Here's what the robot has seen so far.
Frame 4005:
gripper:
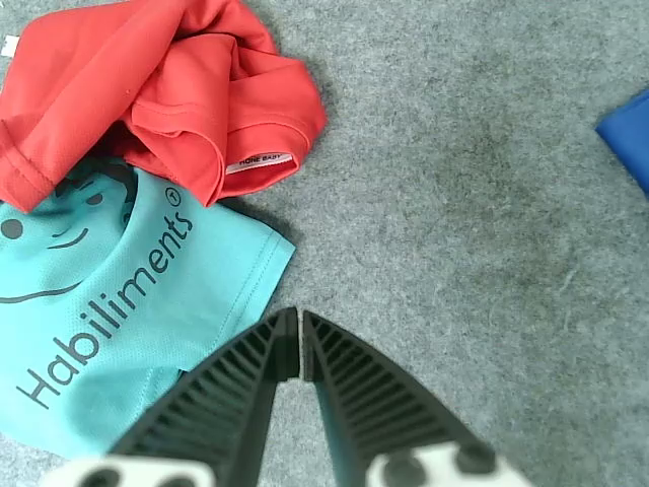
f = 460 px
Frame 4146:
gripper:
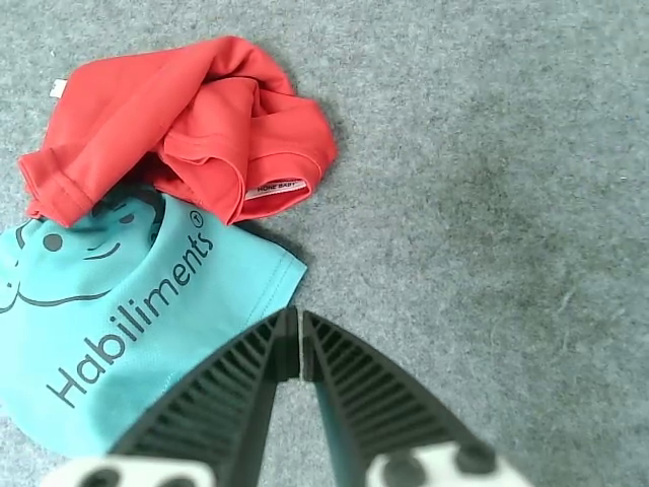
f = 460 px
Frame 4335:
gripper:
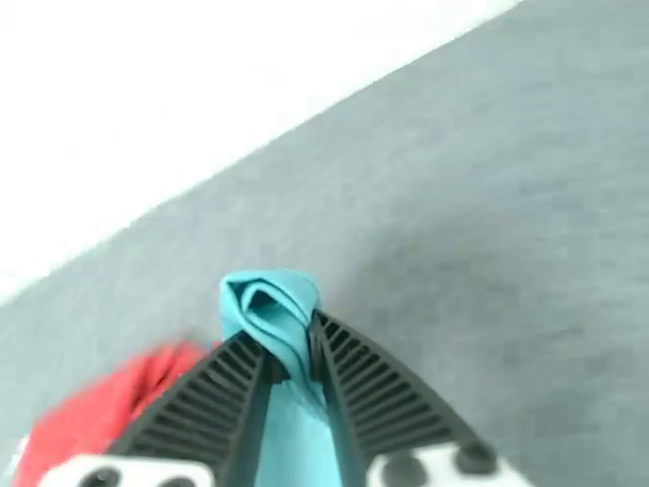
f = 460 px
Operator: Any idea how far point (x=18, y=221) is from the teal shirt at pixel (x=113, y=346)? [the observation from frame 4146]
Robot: roughly 18.7 centimeters
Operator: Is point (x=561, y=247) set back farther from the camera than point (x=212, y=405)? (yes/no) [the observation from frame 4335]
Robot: yes
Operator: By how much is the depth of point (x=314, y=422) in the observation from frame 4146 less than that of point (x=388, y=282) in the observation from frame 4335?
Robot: 5.9 centimeters
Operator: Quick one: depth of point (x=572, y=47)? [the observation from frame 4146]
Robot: roughly 30.7 centimeters
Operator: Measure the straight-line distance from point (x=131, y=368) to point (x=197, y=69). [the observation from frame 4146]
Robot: roughly 17.7 centimeters
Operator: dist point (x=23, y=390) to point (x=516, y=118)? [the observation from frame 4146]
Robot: roughly 33.2 centimeters
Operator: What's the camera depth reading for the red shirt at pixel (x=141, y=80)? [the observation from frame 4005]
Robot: roughly 24.0 centimeters
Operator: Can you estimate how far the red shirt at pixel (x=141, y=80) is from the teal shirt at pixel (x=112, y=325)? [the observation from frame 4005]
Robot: roughly 12.6 centimeters
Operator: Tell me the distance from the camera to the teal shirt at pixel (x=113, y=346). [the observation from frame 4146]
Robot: roughly 22.9 centimeters
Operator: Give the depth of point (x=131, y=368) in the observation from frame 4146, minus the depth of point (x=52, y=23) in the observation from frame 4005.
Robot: -6.3 centimeters
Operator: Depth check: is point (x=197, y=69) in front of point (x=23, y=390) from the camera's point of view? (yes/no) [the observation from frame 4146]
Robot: no
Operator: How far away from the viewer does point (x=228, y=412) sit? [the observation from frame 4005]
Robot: roughly 9.0 centimeters
